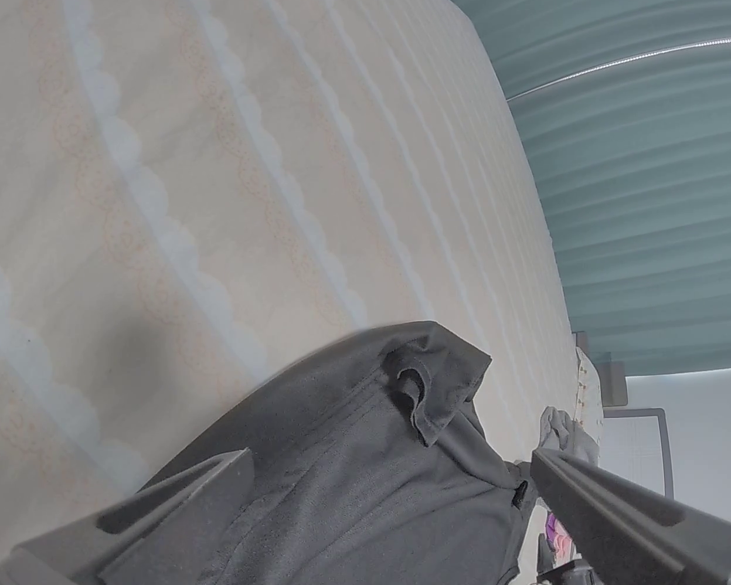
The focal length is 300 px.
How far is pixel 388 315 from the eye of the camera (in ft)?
0.752

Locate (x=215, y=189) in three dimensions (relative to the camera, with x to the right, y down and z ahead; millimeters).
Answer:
(-76, -52, 143)

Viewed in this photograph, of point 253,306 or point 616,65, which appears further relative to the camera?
point 616,65

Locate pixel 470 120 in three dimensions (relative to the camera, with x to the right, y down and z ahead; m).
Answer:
(0.182, -0.312, 0.487)

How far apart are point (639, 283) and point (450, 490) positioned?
5.428ft

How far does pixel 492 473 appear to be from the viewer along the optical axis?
0.982ft

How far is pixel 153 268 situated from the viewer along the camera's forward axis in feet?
0.383

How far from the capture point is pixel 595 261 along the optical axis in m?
1.301

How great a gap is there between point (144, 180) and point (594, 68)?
158.4 cm

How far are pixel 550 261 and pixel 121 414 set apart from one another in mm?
1149

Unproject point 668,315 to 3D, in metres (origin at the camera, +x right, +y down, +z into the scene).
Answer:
(1.618, 0.098, 1.163)

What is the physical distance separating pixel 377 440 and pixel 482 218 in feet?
1.160

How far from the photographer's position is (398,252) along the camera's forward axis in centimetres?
25.0

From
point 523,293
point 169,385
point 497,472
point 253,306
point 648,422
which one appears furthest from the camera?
point 648,422

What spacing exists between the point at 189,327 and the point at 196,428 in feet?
0.146

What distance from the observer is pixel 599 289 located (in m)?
1.353

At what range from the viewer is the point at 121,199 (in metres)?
0.109

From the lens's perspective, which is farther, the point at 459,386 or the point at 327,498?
the point at 459,386

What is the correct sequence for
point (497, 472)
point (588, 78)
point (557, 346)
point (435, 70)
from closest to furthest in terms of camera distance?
point (497, 472) → point (435, 70) → point (557, 346) → point (588, 78)

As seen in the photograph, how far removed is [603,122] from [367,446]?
155.8 centimetres

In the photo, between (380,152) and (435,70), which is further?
(435,70)

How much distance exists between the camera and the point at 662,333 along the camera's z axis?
1.223 meters

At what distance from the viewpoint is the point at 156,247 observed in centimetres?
11.9
